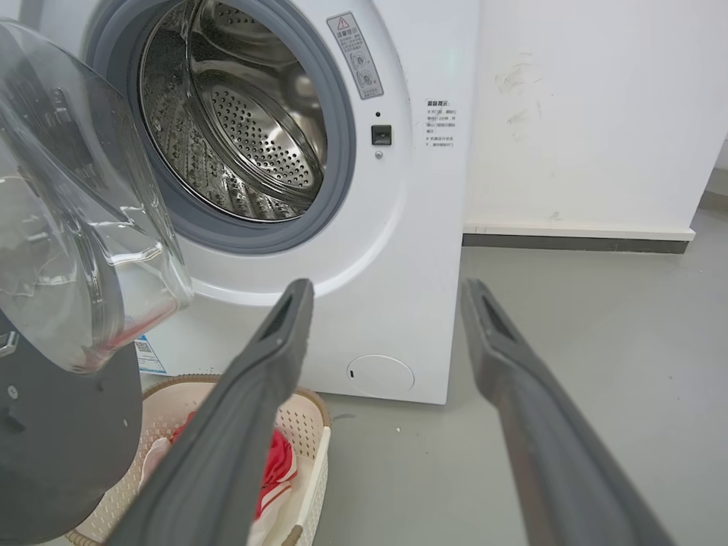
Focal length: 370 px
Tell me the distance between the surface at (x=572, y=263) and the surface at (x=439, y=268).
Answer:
72.3 centimetres
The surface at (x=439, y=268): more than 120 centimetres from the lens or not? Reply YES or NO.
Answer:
NO
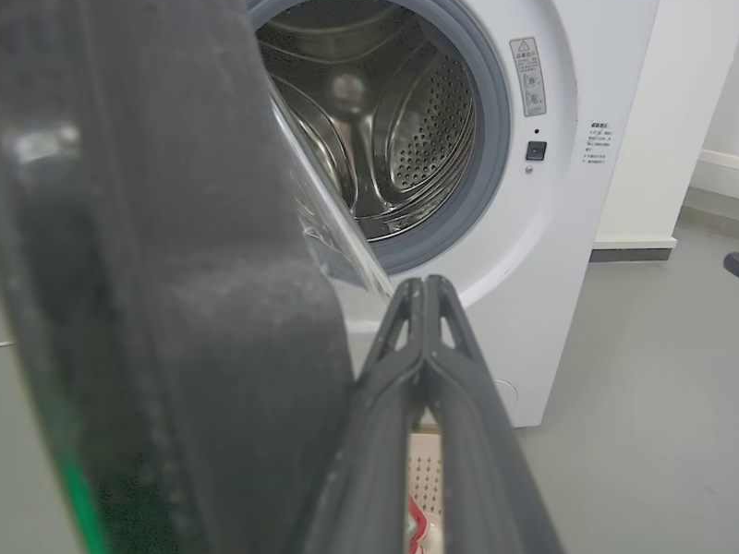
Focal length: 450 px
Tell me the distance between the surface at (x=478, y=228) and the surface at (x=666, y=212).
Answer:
98.2 centimetres
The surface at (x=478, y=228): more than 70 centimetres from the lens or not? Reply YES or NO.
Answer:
NO
